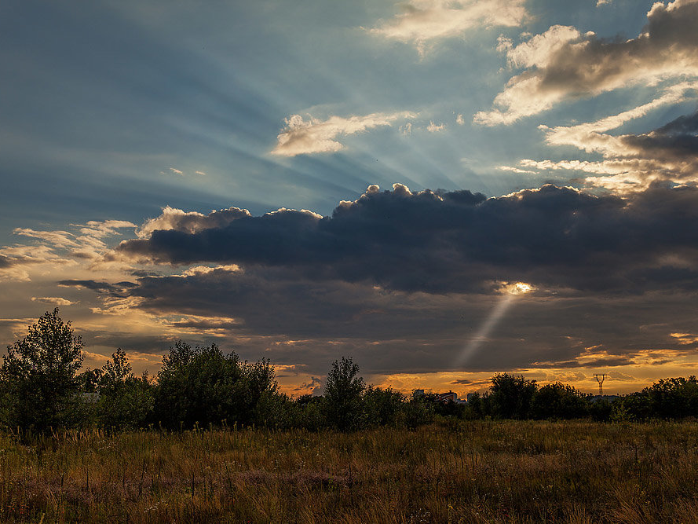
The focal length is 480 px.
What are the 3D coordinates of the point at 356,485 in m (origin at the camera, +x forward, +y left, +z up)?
(10.41, -0.17, -4.92)

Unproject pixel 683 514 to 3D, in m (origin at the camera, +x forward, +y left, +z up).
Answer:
(7.59, -5.34, -4.04)

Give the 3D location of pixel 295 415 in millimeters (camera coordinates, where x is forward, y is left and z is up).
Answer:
(23273, 2612, -7524)

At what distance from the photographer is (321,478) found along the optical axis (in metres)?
10.9

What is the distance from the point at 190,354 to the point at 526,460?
2508 cm

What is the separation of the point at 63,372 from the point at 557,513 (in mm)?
16537

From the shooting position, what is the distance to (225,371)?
25325 millimetres

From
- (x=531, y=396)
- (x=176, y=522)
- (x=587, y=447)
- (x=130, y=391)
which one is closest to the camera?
(x=176, y=522)

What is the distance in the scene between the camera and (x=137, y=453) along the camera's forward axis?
46.4 feet

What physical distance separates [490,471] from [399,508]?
3884mm

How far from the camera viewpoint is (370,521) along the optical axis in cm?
753

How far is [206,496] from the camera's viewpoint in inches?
353

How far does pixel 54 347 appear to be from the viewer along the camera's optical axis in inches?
682

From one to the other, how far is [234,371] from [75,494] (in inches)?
656

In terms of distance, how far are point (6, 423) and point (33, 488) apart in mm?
9164

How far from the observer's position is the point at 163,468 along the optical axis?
1249 centimetres

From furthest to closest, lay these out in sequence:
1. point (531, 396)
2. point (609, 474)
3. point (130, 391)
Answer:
point (531, 396) → point (130, 391) → point (609, 474)

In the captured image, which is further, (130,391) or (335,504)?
(130,391)

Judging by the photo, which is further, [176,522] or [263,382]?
[263,382]

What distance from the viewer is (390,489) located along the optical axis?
9.40 metres

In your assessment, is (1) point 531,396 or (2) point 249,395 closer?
(2) point 249,395

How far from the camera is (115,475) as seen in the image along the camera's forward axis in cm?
1124

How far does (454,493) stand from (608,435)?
14.8m
